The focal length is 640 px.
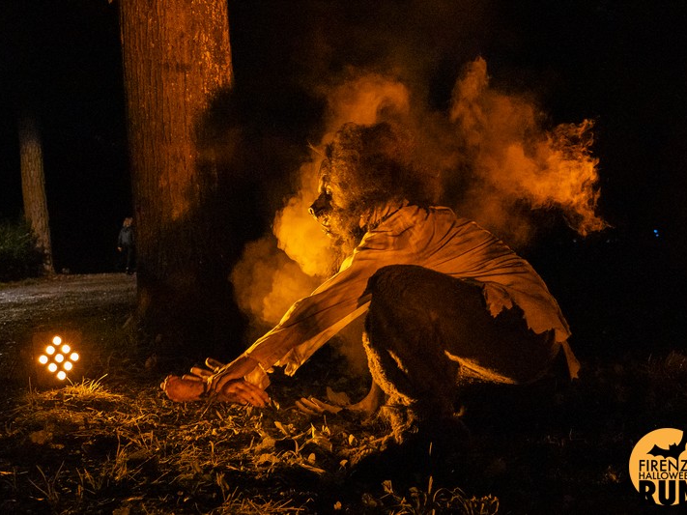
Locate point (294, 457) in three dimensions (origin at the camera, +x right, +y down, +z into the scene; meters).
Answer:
(-0.23, 0.95, 3.02)

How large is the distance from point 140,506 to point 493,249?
2033mm

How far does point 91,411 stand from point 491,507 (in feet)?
7.52

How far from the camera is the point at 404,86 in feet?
15.1

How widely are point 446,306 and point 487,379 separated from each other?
59 cm

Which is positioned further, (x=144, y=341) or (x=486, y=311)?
(x=144, y=341)

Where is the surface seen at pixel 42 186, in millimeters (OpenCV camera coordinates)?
(-8543, -1999, 17847)

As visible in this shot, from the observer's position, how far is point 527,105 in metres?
4.53

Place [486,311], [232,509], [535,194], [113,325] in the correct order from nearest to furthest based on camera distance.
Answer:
[232,509]
[486,311]
[535,194]
[113,325]

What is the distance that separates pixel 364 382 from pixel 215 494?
189 centimetres

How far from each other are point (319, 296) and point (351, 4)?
4.40 metres

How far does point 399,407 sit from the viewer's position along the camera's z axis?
9.63 ft

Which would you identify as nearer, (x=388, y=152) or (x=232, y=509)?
(x=232, y=509)

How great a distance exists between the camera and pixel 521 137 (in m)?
4.43

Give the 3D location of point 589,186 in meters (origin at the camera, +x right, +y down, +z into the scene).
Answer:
(1.61, -0.46, 4.20)

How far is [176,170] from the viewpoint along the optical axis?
4926mm

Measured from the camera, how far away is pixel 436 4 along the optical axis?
6.35 metres

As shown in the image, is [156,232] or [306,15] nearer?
[156,232]

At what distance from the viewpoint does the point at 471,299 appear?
3008mm

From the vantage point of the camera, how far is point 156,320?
4.98m

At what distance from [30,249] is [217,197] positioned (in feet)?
44.8

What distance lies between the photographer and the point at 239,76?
596 cm

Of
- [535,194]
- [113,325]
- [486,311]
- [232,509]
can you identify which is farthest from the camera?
[113,325]
